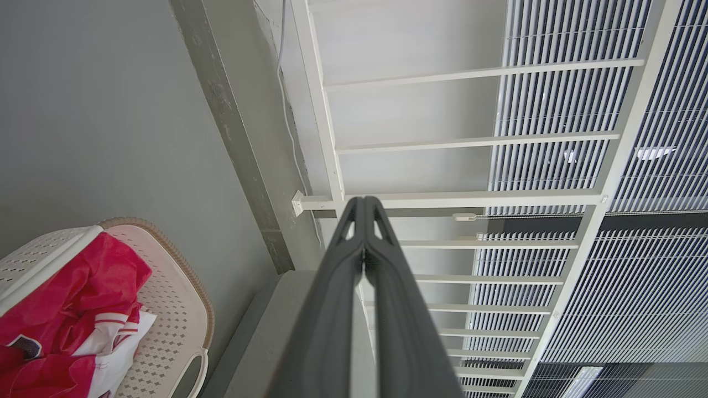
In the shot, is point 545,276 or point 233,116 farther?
point 545,276

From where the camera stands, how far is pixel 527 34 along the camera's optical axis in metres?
0.662

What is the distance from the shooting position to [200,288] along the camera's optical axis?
43.9 cm

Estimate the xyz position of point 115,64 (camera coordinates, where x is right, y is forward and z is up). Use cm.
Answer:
(-40.5, 43.9, 21.3)

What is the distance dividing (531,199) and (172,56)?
1028 mm

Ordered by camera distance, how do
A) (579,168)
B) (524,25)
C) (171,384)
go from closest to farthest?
(171,384)
(524,25)
(579,168)

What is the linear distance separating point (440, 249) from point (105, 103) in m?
1.203

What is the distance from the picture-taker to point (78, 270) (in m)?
0.312

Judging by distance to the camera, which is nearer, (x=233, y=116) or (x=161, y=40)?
(x=161, y=40)

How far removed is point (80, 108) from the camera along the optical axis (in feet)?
1.268

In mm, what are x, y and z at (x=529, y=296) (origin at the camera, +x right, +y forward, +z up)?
(754, 1142, -459)

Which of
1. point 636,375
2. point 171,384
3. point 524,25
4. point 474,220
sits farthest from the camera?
point 636,375

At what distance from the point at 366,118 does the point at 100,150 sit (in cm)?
79.1

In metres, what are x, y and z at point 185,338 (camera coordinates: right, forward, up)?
(-0.286, 0.446, -0.252)

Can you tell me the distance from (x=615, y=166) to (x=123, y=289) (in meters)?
1.156

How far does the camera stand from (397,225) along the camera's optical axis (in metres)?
1.206

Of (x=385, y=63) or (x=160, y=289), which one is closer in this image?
(x=160, y=289)

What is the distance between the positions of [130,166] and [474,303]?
52.19 inches

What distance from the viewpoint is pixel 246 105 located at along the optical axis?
0.701m

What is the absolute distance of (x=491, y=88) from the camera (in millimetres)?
907

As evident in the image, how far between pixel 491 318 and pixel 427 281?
1.410ft

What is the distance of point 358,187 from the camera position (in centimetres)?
120.4

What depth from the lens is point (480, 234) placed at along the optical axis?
1044 mm
